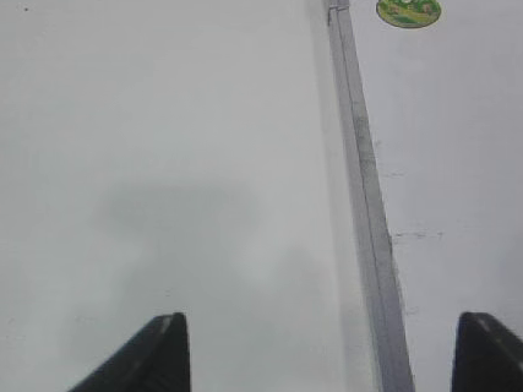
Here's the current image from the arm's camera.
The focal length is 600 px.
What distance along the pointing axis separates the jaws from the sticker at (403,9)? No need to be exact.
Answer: approximately 43 cm
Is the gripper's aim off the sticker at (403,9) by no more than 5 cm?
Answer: nope
